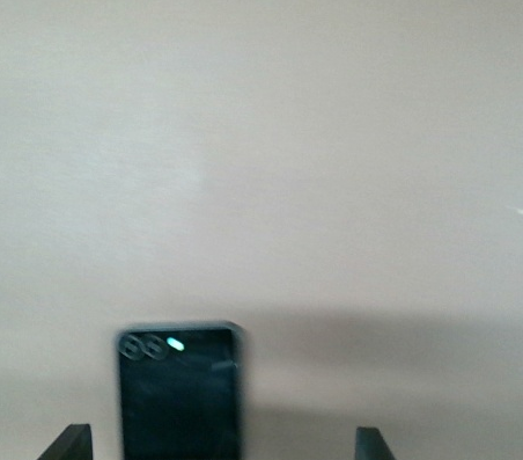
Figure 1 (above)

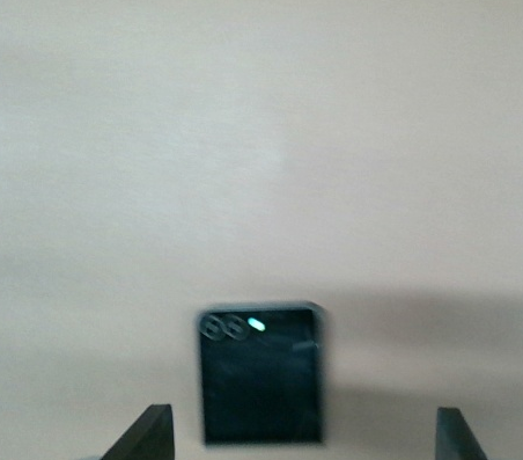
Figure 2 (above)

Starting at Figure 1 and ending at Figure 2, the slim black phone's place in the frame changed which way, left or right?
right

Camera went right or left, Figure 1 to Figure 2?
left

